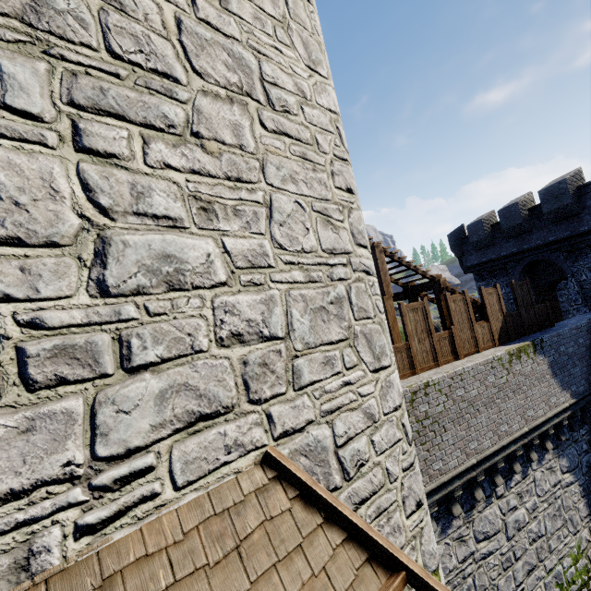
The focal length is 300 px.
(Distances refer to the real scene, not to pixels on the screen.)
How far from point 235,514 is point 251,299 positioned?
197cm

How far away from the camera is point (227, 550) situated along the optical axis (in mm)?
2330

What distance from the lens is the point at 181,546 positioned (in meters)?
2.24

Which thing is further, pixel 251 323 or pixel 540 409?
pixel 540 409

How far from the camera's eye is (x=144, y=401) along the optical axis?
2.40 m

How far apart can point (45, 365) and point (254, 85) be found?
396cm

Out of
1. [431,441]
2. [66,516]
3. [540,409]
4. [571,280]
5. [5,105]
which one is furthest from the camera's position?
[571,280]

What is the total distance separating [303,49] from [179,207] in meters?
3.89

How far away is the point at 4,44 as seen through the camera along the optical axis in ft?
7.46

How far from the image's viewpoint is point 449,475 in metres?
7.80

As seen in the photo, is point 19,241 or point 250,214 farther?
point 250,214

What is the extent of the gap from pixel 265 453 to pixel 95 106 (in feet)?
11.7

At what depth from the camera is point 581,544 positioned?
1048 centimetres

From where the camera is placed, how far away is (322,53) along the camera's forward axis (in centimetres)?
518

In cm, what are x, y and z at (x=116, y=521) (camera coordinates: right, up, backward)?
(-129, -164, -214)

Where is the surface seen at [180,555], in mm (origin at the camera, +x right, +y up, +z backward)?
(-856, -1935, -2199)

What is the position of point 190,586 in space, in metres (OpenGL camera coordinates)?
(-0.75, -2.09, -2.12)

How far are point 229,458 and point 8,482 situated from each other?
60.0 inches

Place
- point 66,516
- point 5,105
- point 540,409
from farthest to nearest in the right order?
point 540,409 > point 5,105 > point 66,516

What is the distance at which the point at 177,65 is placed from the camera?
323 centimetres

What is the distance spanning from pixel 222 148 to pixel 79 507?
3.49 meters

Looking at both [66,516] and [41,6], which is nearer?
[66,516]

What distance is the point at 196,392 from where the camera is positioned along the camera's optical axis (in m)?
2.67
